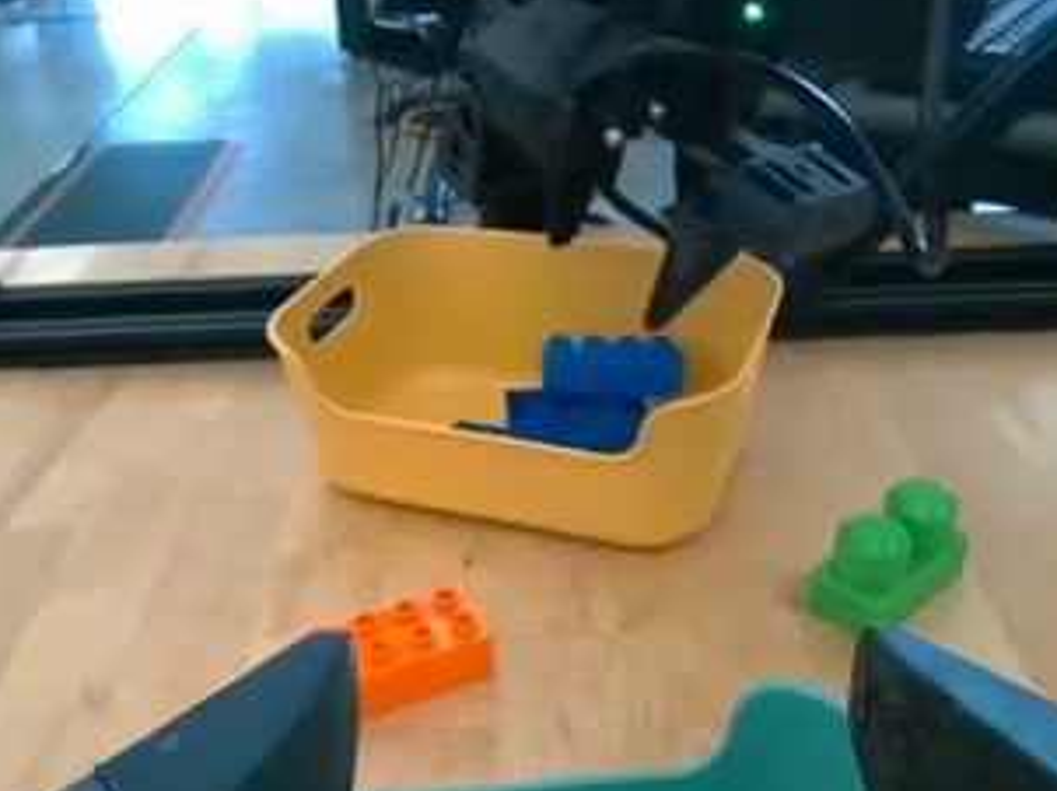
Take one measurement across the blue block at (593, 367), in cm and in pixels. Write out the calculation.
Actual size ≈ 6.3 cm
Endpoints: (544, 367), (684, 367)
Apparent size = 684 − 544 = 140 px
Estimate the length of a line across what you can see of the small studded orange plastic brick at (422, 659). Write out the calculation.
Actual size ≈ 3.5 cm
Endpoints: (403, 599), (433, 693)
Apparent size = √((433 − 403)² + (693 − 599)²) = 99 px
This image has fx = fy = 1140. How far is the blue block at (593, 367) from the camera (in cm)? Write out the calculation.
Depth = focal length × actual size ÷ apparent size = 1140 × 6.3 ÷ 140 = 51.3 cm
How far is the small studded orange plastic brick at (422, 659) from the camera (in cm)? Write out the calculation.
Depth = focal length × actual size ÷ apparent size = 1140 × 3.5 ÷ 99 = 40.3 cm
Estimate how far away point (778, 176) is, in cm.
38.7
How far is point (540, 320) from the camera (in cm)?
56.4
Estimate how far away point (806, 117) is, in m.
0.40
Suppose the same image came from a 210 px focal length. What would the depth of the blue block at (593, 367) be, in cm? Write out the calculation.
Depth = focal length × actual size ÷ apparent size = 210 × 6.3 ÷ 140 = 9.4 cm
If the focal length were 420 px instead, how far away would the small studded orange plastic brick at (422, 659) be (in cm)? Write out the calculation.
Depth = focal length × actual size ÷ apparent size = 420 × 3.5 ÷ 99 = 14.8 cm
